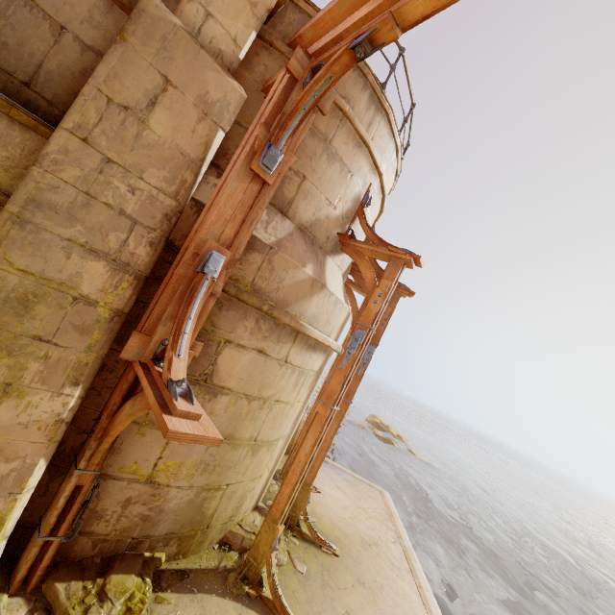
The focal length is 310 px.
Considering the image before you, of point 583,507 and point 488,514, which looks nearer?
point 488,514

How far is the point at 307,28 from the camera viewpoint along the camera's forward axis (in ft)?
11.7

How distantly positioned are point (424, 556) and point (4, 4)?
17.5 metres

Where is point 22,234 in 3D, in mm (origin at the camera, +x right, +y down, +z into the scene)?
(-2186, -557, 2359)

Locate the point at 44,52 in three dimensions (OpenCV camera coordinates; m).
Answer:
(-2.25, -2.18, 2.63)

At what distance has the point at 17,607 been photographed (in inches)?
105

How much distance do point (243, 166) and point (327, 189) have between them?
1888mm

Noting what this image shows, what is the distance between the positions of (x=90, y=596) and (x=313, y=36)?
6295 mm

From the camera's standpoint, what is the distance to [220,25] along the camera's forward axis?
10.5 feet

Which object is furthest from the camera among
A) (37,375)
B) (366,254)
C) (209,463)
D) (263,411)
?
(366,254)

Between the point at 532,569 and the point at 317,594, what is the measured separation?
20.5 meters

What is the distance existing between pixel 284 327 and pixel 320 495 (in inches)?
217

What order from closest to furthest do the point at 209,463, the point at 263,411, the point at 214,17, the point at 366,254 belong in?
1. the point at 214,17
2. the point at 209,463
3. the point at 263,411
4. the point at 366,254

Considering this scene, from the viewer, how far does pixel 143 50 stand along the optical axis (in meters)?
2.71

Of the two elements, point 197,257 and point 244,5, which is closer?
point 197,257

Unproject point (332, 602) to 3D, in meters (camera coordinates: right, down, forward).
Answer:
(0.35, 4.24, 4.41)

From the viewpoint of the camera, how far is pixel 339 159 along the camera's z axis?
4.52 m

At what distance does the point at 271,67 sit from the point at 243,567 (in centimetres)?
651

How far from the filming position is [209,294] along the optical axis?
295 cm

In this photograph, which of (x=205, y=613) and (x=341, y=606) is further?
(x=341, y=606)

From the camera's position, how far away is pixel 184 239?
3293mm

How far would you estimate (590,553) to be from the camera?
93.1 feet

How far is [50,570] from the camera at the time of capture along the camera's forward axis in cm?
299
